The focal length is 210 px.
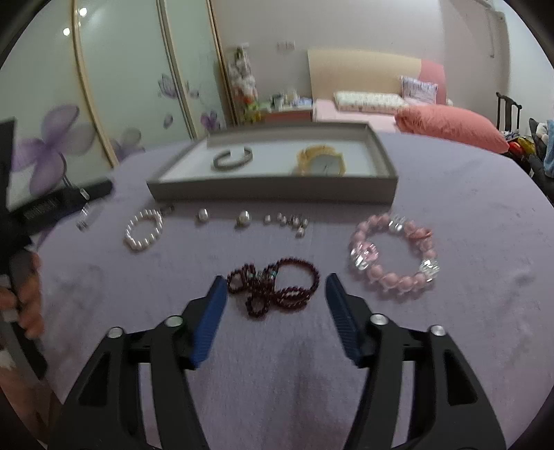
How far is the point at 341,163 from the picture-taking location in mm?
226

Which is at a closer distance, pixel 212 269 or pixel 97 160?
pixel 212 269

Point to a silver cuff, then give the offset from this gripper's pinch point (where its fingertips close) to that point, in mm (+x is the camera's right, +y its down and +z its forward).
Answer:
(232,159), offset (-76, -146, 213)

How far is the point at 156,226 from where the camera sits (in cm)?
24.1

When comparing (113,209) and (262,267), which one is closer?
(262,267)

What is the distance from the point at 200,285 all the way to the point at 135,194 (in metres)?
0.272

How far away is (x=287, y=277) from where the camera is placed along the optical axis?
0.163m

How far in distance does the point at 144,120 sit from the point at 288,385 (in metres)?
1.400

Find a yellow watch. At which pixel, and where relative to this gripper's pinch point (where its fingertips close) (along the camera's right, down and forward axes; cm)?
(321, 162), offset (4.9, -10.6, 9.9)

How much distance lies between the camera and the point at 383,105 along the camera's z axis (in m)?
1.392

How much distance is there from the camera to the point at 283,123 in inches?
14.60

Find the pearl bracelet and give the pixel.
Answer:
(143,230)

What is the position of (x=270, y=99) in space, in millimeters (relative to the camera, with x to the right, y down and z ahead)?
(-68, -1328, 1989)

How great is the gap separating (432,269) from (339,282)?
103 millimetres

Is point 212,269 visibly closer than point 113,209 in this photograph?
Yes

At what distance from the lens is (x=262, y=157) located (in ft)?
1.088

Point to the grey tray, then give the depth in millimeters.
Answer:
(270, 192), 229 millimeters

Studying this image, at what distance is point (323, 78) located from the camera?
5.567 feet

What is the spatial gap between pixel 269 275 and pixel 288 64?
225.7 cm

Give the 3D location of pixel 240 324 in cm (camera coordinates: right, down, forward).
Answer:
(-2.5, 7.0, 13.9)

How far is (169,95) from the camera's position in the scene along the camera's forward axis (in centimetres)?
115.4

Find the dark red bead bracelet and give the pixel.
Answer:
(273, 289)

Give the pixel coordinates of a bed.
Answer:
(369, 119)
